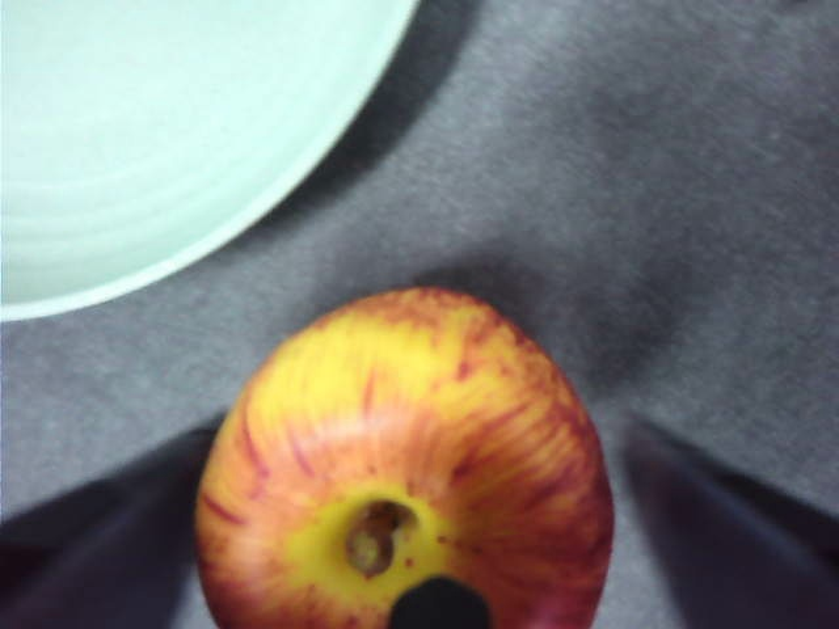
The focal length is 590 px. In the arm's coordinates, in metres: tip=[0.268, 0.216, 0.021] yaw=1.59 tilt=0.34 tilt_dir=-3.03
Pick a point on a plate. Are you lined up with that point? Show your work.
Plate: at (144, 130)
Where the gripper would land: (429, 427)
Gap right in the picture ≈ -0.068 m
Gap up in the picture ≈ 0.068 m
Picture right, in the arm's axes = (cos(yaw), sin(yaw)) = (cos(1.59), sin(1.59)) = (-0.019, 1.000)
Picture up, in the arm's axes = (-sin(yaw), cos(yaw)) = (-1.000, -0.019)
Move = gap right × picture right + gap up × picture up = -0.068 × (-0.019, 1.000) + 0.068 × (-1.000, -0.019) = (-0.067, -0.069) m
New position = tip + move = (0.268, 0.216) + (-0.067, -0.069) = (0.201, 0.147) m
Length of the move = √((-0.067)² + (-0.069)²) = 0.096 m
Lined up (within 0.02 m)? 0.096 ≥ 0.02, so no
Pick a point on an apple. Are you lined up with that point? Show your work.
Apple: at (408, 434)
Where the gripper would land: (429, 427)
Gap right in the picture ≈ -0.002 m
Gap up in the picture ≈ 0.011 m
Picture right, in the arm's axes = (cos(yaw), sin(yaw)) = (cos(1.59), sin(1.59)) = (-0.019, 1.000)
Picture up, in the arm's axes = (-sin(yaw), cos(yaw)) = (-1.000, -0.019)
Move = gap right × picture right + gap up × picture up = -0.002 × (-0.019, 1.000) + 0.011 × (-1.000, -0.019) = (-0.011, -0.002) m
New position = tip + move = (0.268, 0.216) + (-0.011, -0.002) = (0.257, 0.214) m
Length of the move = √((-0.011)² + (-0.002)²) = 0.011 m
Lined up (within 0.02 m)? 0.011 < 0.02, so yes
